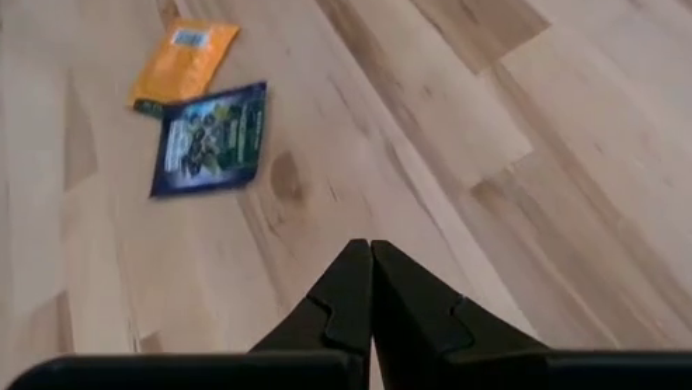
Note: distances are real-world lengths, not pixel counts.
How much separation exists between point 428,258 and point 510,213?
4.0cm

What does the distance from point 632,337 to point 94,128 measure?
13.19 inches

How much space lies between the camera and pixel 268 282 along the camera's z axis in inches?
8.85

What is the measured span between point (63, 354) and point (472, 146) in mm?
251

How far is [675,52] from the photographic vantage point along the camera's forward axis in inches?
7.66

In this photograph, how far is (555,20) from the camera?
0.721ft

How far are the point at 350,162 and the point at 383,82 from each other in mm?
48

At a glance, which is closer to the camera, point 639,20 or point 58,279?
point 639,20

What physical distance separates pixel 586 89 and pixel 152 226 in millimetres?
239

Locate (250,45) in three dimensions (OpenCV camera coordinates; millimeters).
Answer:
(-62, -97, 289)

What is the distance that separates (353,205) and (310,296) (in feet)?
0.49

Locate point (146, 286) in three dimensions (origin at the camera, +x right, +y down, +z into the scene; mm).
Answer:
(-111, 51, 250)

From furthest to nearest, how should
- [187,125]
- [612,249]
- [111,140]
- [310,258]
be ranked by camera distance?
[111,140], [187,125], [310,258], [612,249]

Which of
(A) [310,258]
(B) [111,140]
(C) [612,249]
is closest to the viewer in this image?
(C) [612,249]

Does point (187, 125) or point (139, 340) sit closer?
point (139, 340)

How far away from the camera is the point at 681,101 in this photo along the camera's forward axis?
0.615 ft

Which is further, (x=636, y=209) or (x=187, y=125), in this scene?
(x=187, y=125)

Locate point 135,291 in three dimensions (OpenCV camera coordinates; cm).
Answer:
(-11.9, 5.4, 25.2)

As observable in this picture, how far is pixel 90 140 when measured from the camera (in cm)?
31.3

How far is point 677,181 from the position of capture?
17.8 cm

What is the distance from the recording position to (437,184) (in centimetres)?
21.2

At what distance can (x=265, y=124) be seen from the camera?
26.1 cm

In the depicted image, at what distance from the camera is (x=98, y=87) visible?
331mm
